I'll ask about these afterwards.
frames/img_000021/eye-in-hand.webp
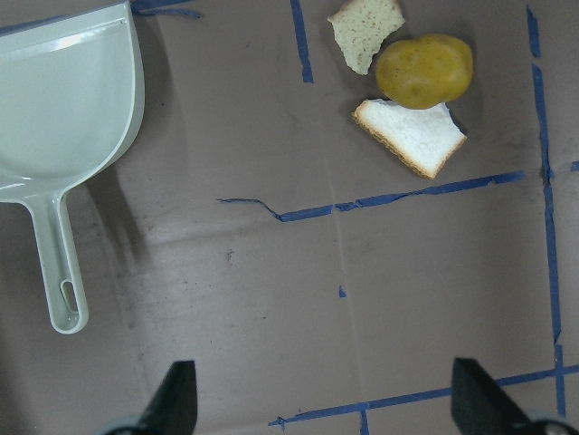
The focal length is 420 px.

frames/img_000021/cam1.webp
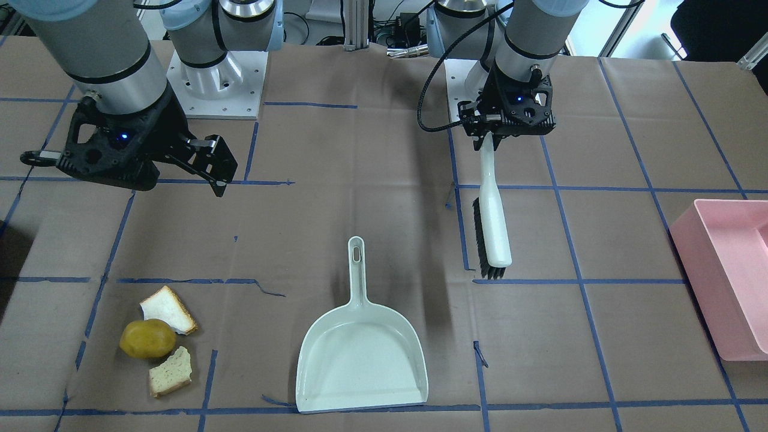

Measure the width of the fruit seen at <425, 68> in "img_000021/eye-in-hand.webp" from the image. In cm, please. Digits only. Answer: 6.4
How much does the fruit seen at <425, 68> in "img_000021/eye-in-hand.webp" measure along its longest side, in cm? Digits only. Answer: 9.1
